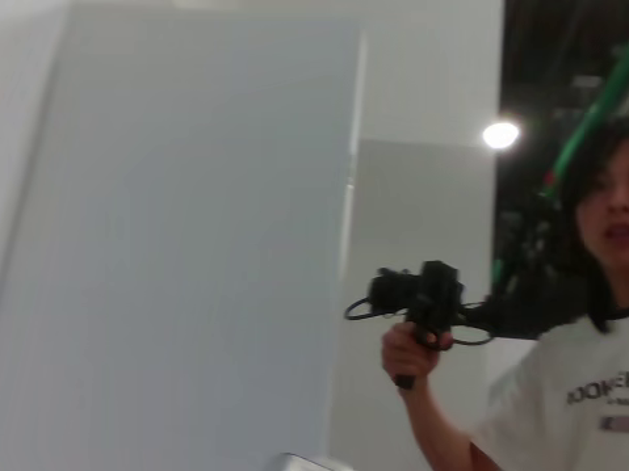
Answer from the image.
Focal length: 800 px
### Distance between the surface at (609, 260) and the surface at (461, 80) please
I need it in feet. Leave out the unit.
3.8

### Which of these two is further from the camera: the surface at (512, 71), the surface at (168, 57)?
surface at (512, 71)

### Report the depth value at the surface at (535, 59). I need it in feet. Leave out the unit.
15.7

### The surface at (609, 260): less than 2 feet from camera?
no

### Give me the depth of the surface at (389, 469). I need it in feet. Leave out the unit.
5.7

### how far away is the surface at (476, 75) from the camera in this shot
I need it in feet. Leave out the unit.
7.2

